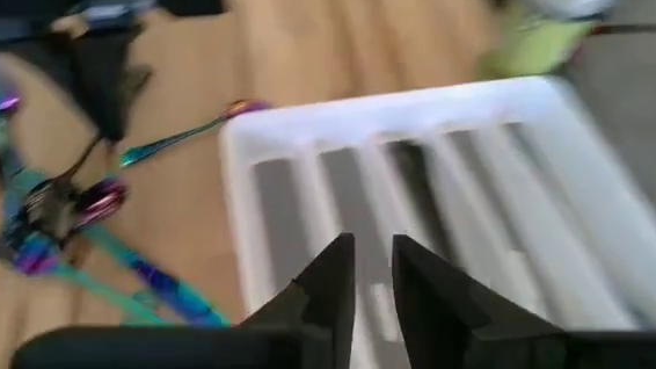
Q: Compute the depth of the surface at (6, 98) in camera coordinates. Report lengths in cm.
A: around 34.0cm
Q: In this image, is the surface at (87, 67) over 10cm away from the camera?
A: yes
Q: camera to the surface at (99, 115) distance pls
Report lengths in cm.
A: around 24.9cm
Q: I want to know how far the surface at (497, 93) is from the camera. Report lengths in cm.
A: around 33.7cm
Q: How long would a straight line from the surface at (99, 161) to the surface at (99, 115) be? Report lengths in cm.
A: around 8.8cm
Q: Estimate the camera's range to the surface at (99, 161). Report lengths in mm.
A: around 321mm
